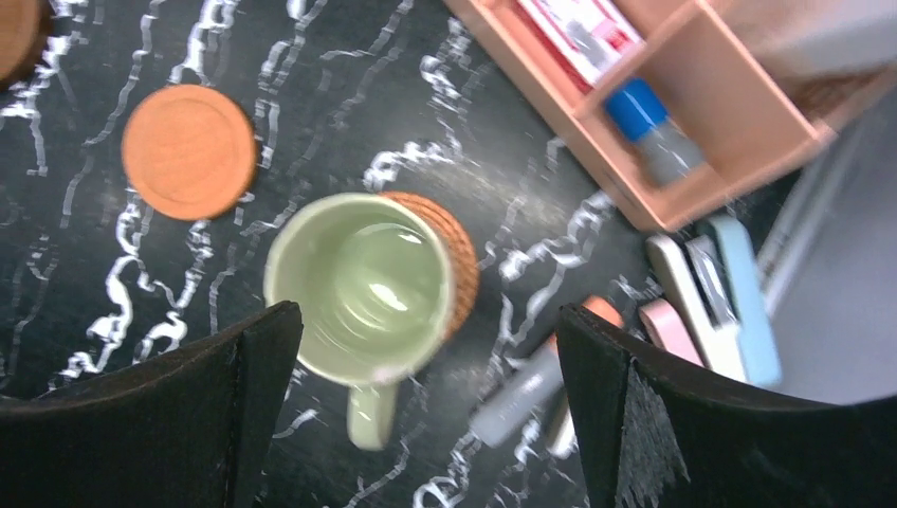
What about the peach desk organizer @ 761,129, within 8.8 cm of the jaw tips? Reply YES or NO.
NO
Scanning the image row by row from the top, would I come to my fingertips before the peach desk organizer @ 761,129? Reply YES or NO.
NO
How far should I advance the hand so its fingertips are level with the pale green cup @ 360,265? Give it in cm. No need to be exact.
10
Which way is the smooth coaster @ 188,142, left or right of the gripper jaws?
left
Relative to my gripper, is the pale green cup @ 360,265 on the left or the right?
left
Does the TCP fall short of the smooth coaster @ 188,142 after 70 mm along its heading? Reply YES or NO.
YES
